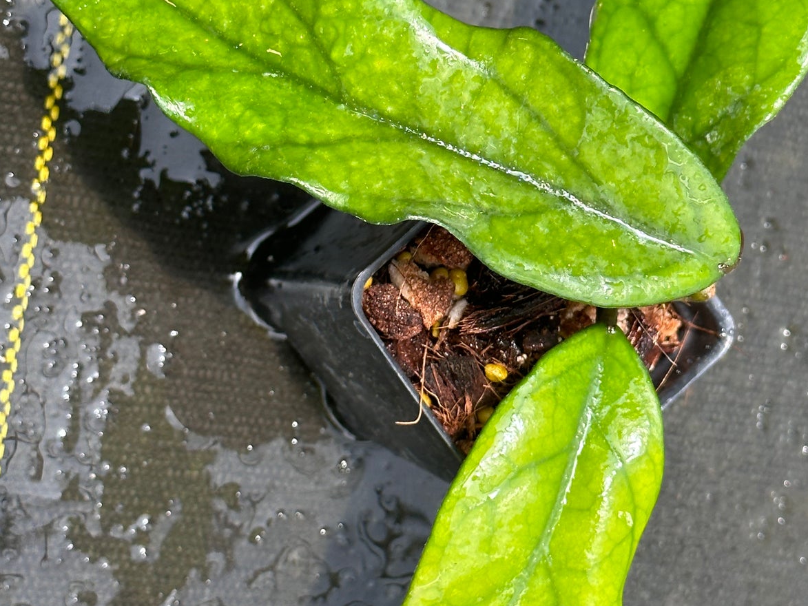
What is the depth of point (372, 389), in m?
0.329
